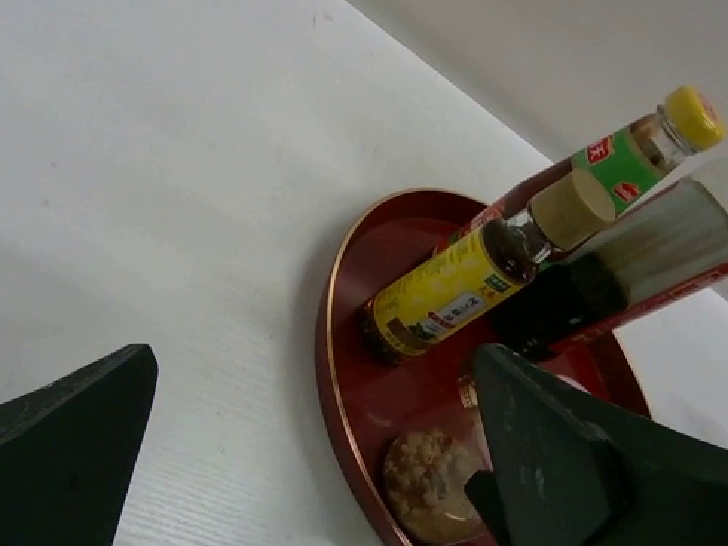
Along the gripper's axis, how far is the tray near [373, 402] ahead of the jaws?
About 7.8 cm.

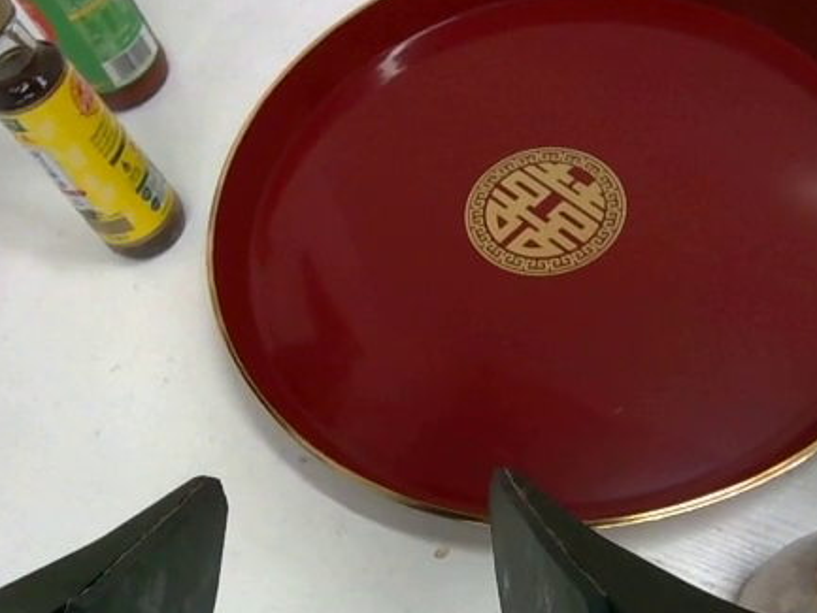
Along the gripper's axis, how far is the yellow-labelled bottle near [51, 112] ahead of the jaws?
About 19.5 cm.

